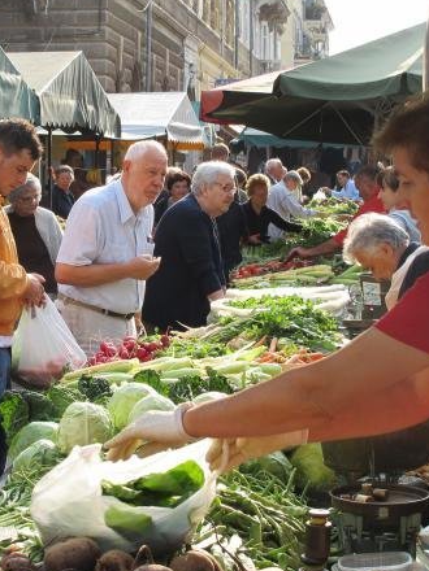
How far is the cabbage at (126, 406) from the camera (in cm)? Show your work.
Edge pixels: (149, 385), (113, 426)
Physical size ≈ 23.0 cm
Size in pixels = √((149 - 113)² + (426 - 385)²) = 55 px
Focal length ≈ 1130 px
Depth = focal length · physical size / size in pixels = 1130 · 23.0 / 55 = 472.5 cm
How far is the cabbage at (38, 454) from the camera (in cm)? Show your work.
Edge pixels: (11, 461), (60, 452)
Physical size ≈ 19.9 cm
Size in pixels = √((60 - 11)² + (461 - 452)²) = 50 px
Depth = focal length · physical size / size in pixels = 1130 · 19.9 / 50 = 449.7 cm
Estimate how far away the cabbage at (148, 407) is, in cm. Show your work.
Edge pixels: (125, 423), (175, 408)
Physical size ≈ 21.7 cm
Size in pixels = √((175 - 125)² + (423 - 408)²) = 52 px
Depth = focal length · physical size / size in pixels = 1130 · 21.7 / 52 = 471.6 cm
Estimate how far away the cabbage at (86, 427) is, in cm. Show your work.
Edge pixels: (57, 431), (114, 432)
Physical size ≈ 23.3 cm
Size in pixels = √((114 - 57)² + (432 - 431)²) = 57 px
Depth = focal length · physical size / size in pixels = 1130 · 23.3 / 57 = 461.9 cm
